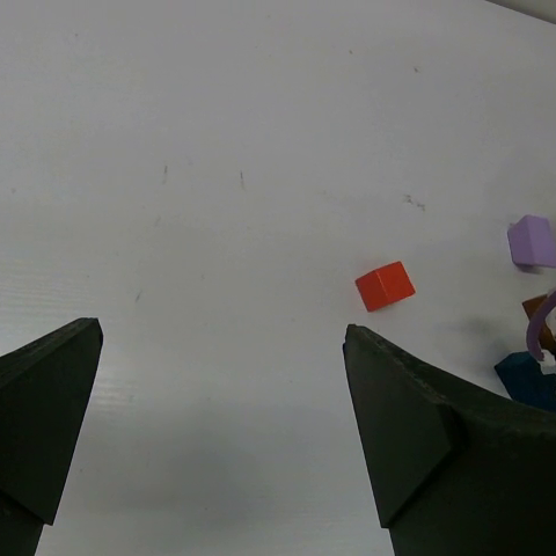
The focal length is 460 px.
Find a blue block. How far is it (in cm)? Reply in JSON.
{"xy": [527, 372], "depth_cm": 38.5}
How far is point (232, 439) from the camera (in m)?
0.316
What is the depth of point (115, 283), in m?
0.321
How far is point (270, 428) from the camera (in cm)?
32.6
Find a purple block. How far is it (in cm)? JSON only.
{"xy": [533, 241], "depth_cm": 43.6}
